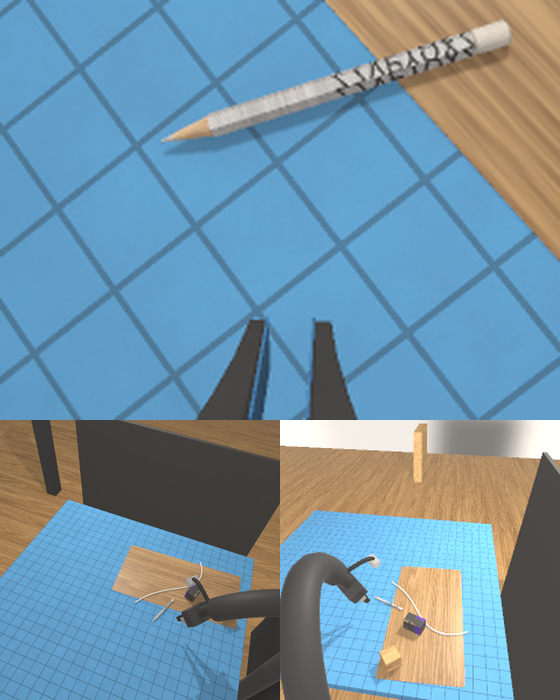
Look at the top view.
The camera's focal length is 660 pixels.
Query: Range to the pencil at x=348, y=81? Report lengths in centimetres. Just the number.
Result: 25.2
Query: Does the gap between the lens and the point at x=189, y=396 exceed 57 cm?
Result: no
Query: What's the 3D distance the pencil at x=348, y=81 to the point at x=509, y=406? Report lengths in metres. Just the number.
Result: 0.137
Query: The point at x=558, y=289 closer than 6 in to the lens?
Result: no
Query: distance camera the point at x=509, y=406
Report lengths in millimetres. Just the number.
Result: 248
